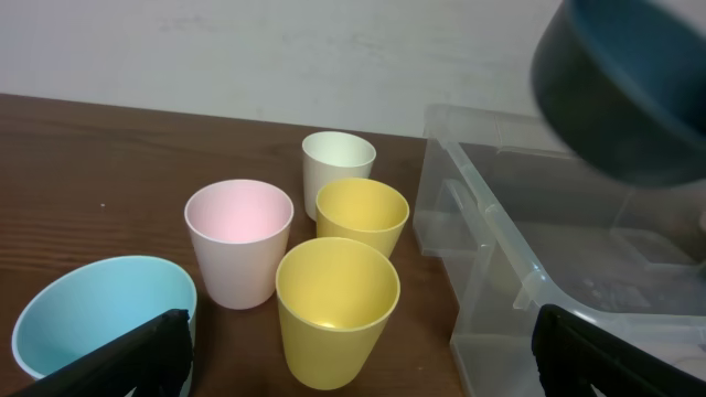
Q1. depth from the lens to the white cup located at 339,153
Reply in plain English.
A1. The camera depth at the white cup located at 339,153 is 390 mm.

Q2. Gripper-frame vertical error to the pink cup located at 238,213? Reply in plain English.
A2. For the arm to point straight at the pink cup located at 238,213, its up/down shift in the gripper's own frame is 68 mm down.

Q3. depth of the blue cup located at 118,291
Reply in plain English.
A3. The camera depth at the blue cup located at 118,291 is 208 mm.

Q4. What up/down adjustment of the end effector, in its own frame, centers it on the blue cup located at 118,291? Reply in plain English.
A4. For the arm to point straight at the blue cup located at 118,291, its up/down shift in gripper coordinates is 68 mm down.

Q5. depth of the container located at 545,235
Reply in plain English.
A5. The camera depth at the container located at 545,235 is 434 mm.

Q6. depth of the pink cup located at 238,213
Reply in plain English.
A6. The camera depth at the pink cup located at 238,213 is 295 mm.

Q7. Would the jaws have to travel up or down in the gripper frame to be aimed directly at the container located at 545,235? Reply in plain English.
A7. In the gripper's frame, pointing straight at the container located at 545,235 requires the gripper to move down.

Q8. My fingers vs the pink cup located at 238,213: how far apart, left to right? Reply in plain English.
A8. Centering the tool tip on the pink cup located at 238,213 calls for a sideways translation of 96 mm left.

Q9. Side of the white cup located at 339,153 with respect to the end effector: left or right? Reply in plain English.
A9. The white cup located at 339,153 lies to the gripper's left.

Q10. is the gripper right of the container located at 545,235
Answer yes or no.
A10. no

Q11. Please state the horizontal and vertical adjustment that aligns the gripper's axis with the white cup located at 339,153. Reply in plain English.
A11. To center the white cup located at 339,153 on the tool axis, the gripper moves 18 mm left and 55 mm down.

